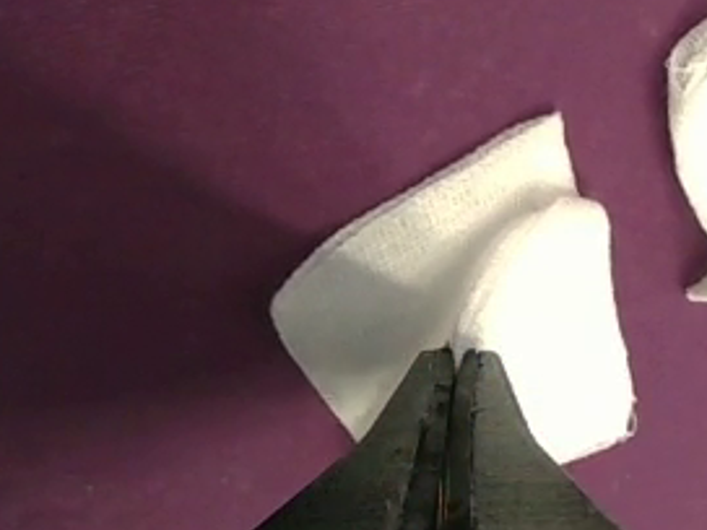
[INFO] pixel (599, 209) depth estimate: 0.15 m
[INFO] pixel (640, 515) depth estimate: 0.25 m
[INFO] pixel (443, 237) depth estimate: 0.14 m
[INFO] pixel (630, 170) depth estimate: 0.16 m
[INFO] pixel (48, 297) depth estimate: 0.12 m
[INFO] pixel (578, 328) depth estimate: 0.16 m
